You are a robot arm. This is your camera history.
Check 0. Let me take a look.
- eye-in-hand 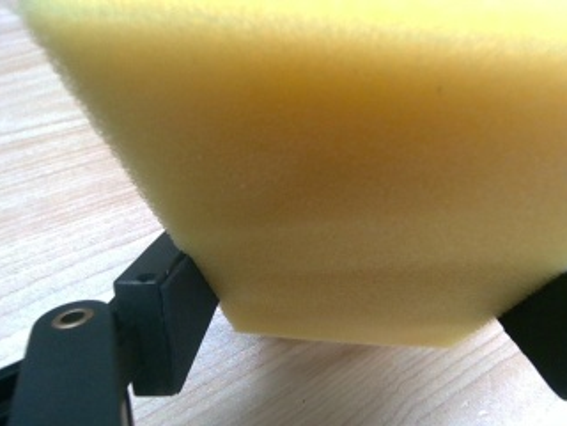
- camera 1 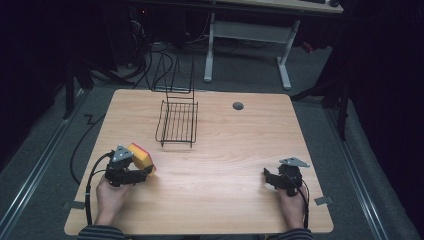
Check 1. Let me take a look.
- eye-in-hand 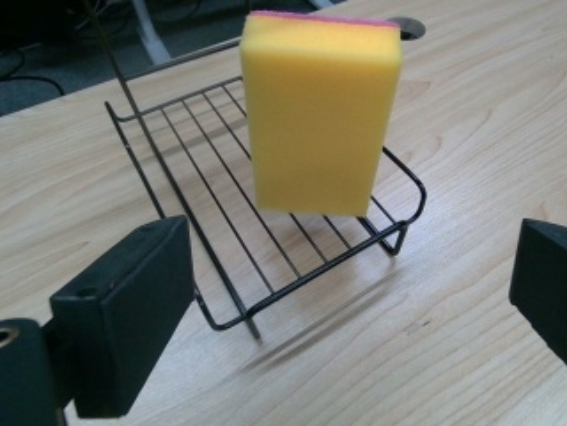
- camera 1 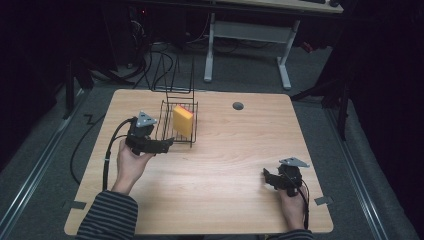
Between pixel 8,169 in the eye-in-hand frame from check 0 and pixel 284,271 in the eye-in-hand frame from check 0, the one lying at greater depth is pixel 8,169 in the eye-in-hand frame from check 0.
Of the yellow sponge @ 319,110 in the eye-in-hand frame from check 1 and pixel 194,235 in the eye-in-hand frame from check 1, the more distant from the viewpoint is pixel 194,235 in the eye-in-hand frame from check 1.
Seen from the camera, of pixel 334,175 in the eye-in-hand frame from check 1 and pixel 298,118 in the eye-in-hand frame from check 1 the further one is pixel 334,175 in the eye-in-hand frame from check 1.
